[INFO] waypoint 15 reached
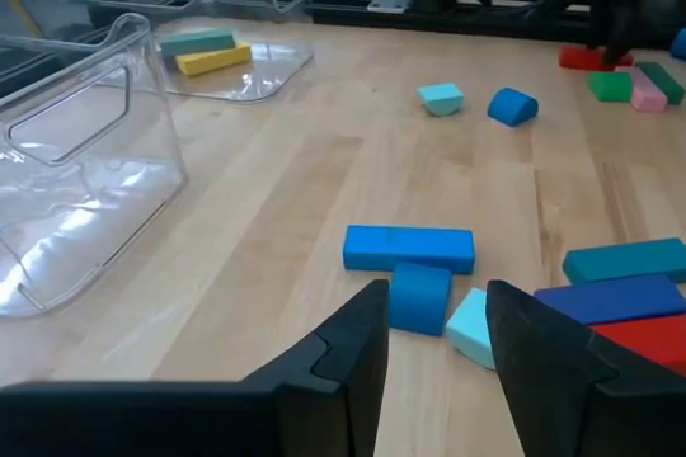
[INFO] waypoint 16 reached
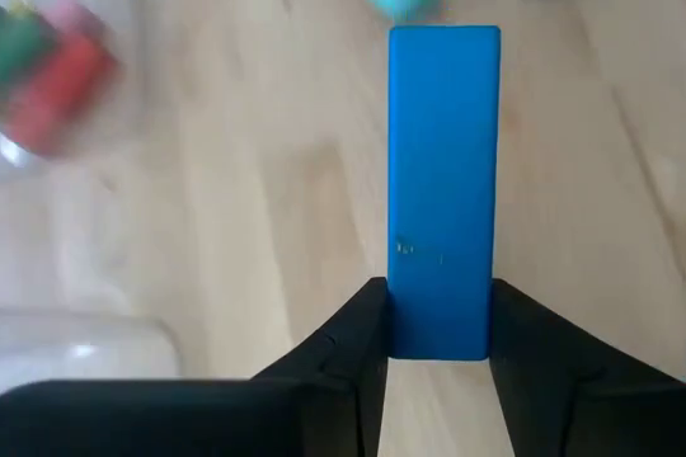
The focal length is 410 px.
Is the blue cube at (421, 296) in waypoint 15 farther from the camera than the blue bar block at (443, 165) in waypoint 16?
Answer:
yes
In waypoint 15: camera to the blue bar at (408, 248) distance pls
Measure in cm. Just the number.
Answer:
23.4
